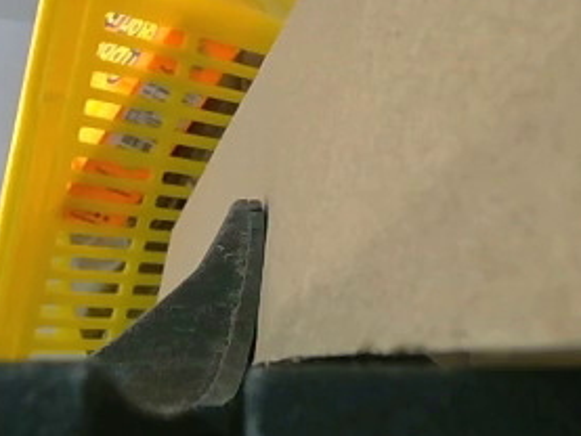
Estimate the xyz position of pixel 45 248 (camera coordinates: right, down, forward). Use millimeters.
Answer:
(-131, 15, 450)

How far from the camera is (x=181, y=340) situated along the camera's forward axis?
0.288ft

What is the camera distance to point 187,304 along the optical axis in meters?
0.10

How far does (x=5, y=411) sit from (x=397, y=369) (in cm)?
1.6

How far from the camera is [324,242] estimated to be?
0.341 feet

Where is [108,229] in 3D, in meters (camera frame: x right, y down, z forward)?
(-0.101, 0.006, 0.463)

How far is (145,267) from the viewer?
0.49m

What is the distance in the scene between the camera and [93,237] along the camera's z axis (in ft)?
1.53

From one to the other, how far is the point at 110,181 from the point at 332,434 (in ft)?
1.40

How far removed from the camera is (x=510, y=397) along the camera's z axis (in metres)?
0.03

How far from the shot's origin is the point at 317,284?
0.10m

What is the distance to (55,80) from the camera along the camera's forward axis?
40.5 cm

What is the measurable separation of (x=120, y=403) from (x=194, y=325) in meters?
0.05

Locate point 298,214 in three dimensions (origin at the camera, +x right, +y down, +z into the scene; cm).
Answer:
(0.1, -0.1, 11.8)

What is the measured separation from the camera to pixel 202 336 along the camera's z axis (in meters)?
0.09
